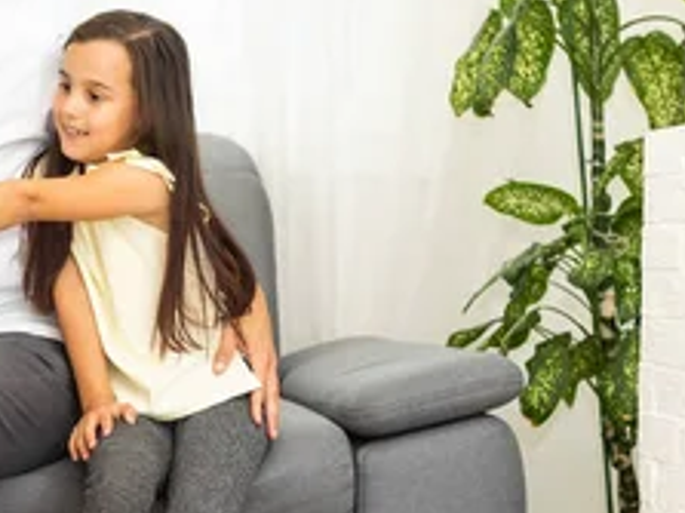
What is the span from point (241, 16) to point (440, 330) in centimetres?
67

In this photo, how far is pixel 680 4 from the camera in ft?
12.2

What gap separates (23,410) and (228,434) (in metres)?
0.27

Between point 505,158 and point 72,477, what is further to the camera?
point 505,158

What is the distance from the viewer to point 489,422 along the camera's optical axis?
2.83 meters

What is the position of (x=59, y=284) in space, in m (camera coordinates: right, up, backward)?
(-0.39, -0.04, -2.71)

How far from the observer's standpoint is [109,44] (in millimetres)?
2684

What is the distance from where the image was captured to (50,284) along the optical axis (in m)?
2.76

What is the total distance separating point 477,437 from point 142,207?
1.88 feet

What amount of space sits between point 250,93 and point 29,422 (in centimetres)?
113

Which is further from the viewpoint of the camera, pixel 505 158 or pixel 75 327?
pixel 505 158

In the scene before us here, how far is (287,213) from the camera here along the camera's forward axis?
11.8ft

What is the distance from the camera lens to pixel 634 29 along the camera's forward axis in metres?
3.74

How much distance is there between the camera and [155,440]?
8.58 feet

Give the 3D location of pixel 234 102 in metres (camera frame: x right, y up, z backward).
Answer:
(-0.19, 0.28, -3.59)

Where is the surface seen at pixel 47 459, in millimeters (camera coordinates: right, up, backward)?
(-399, -275, -2678)

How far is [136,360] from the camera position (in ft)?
8.78

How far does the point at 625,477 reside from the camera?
10.9ft

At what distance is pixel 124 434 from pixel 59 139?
17.4 inches

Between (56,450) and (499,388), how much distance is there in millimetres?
618
